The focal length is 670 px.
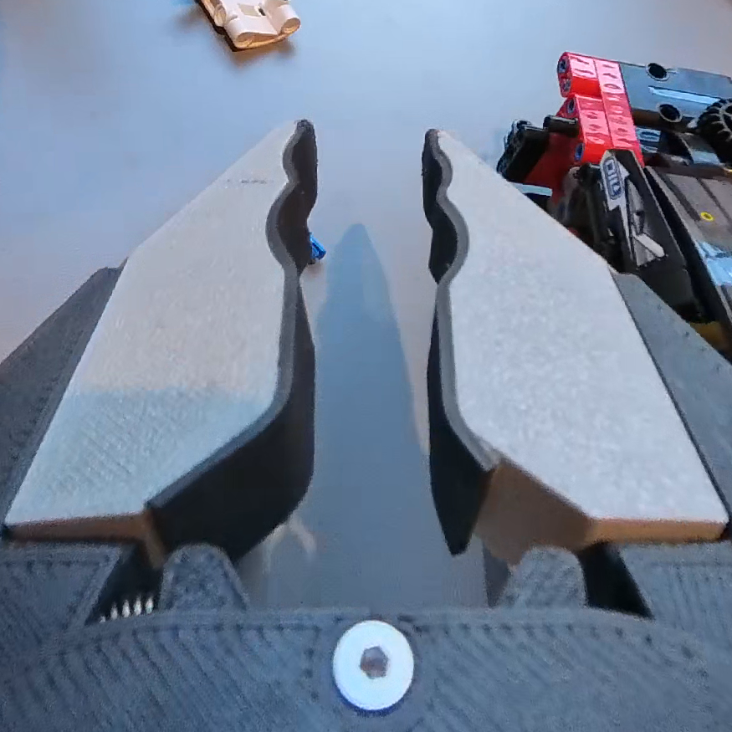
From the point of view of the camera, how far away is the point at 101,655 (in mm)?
57

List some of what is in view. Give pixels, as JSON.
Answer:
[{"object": "small blue pin", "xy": [315, 247]}]

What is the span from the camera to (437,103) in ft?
0.733

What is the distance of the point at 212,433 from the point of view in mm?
76

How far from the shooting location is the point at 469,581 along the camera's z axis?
0.174 meters

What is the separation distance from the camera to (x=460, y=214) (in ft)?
0.340

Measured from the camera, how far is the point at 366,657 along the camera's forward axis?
2.32 inches

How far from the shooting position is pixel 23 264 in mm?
175
